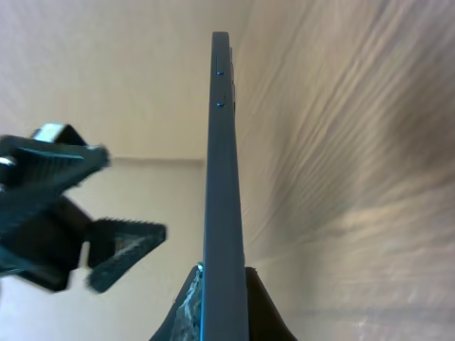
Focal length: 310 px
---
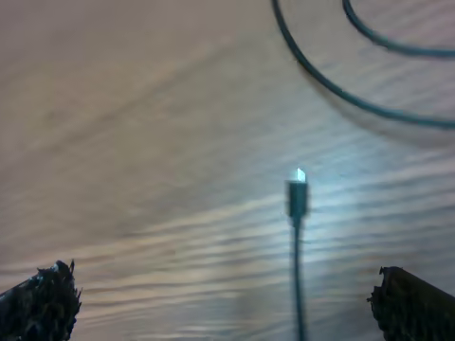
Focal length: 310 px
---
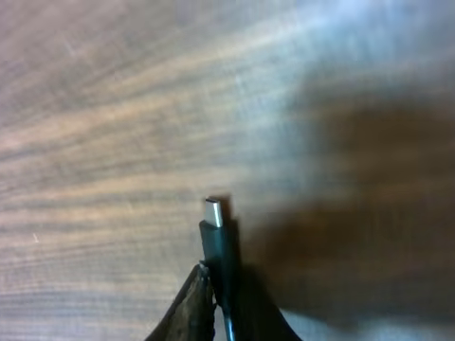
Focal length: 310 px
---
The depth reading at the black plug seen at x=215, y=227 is 3.2 inches.
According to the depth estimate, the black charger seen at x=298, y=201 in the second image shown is 7.5 inches from the camera.
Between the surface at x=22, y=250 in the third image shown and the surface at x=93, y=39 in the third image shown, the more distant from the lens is the surface at x=22, y=250 in the third image shown.
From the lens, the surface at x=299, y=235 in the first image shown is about 14.1 inches away.
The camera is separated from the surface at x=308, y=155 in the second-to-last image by 7.8 inches.
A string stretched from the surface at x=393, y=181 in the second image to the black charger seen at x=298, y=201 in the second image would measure 2.2 inches.
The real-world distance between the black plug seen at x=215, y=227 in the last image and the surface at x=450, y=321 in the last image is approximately 2.6 inches.
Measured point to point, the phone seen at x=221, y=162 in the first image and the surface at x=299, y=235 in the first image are 11.4 inches apart.
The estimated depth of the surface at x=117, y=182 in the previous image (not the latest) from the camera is 9.5 inches.
